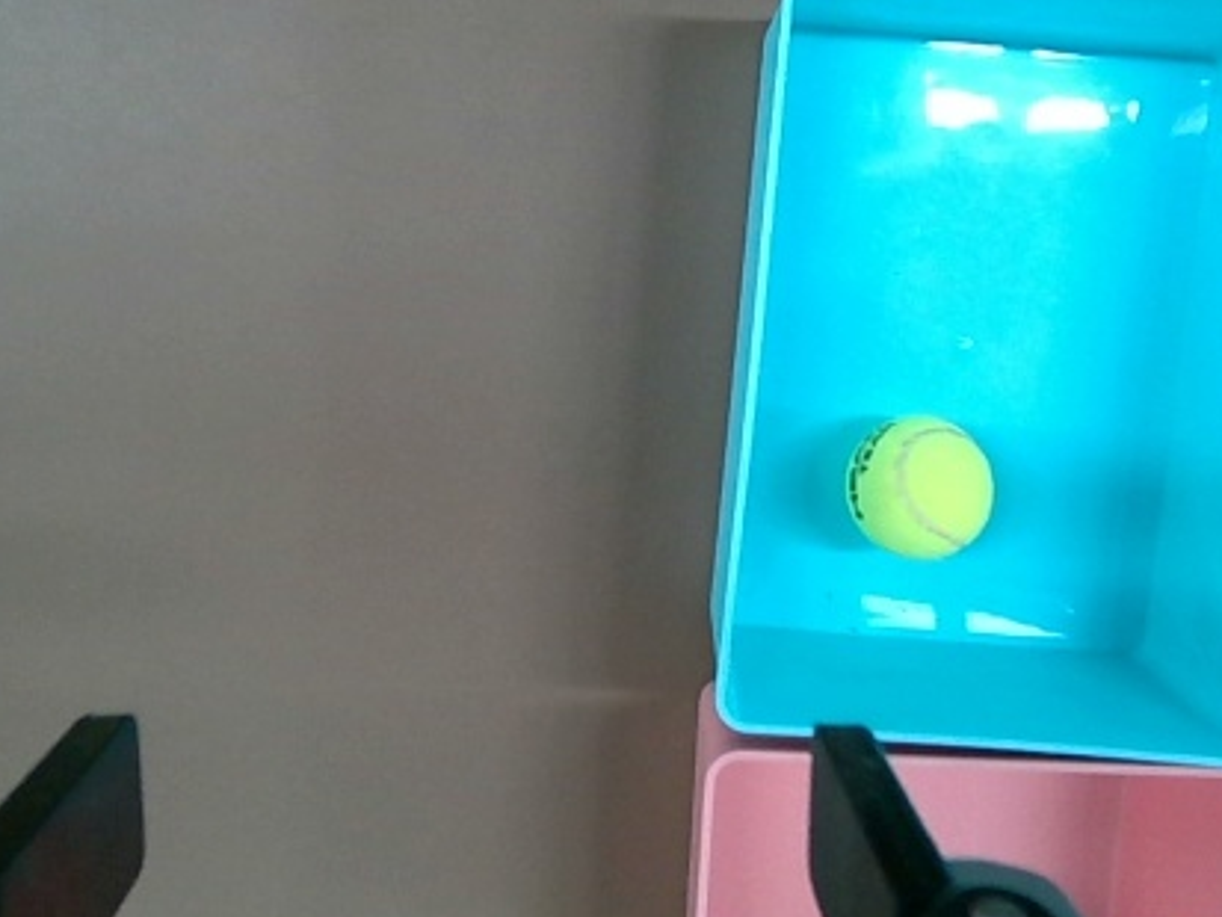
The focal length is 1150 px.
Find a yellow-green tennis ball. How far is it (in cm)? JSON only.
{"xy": [918, 468], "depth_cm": 50.6}
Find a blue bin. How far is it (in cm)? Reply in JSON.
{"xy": [1057, 202], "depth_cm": 56.2}
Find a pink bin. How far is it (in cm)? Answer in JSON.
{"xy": [1155, 847], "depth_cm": 56.5}
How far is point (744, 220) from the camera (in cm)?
56.1
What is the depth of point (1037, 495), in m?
0.578
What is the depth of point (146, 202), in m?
0.562
